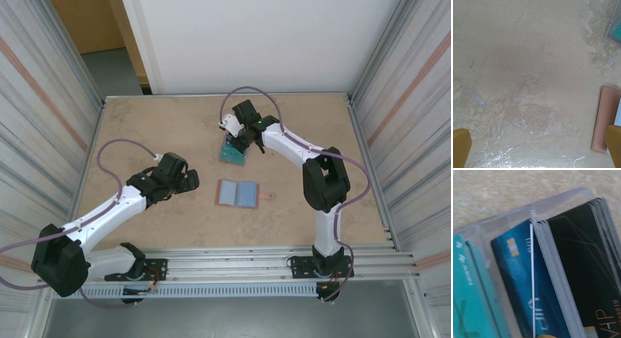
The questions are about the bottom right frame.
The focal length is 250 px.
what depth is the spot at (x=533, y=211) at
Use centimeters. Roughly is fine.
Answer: Maybe 20 centimeters.
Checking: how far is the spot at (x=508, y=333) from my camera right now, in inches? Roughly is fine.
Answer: Roughly 6 inches.
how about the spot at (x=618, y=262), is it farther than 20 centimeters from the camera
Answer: no
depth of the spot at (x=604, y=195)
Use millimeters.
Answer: Somewhere near 222 millimeters.
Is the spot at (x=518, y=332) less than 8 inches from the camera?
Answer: yes
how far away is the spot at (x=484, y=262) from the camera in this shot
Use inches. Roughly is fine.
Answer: About 6 inches from the camera.
